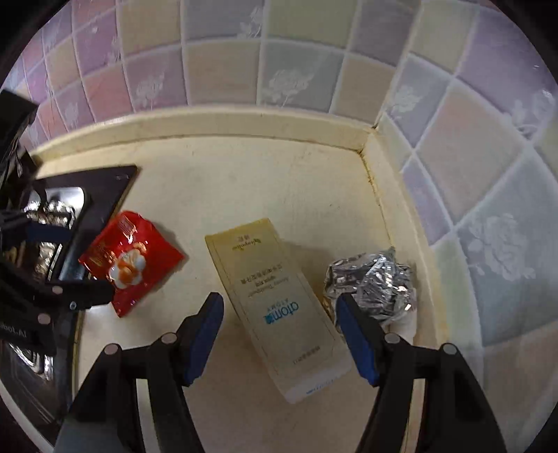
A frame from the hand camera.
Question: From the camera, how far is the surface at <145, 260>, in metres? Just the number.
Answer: 0.161

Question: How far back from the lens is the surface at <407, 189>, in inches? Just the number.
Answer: 7.9

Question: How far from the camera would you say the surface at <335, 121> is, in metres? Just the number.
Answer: 0.257

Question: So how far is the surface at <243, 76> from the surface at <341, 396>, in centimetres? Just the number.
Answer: 35.7

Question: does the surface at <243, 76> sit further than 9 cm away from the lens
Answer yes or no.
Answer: yes

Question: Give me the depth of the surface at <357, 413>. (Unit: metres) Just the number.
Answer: 0.126

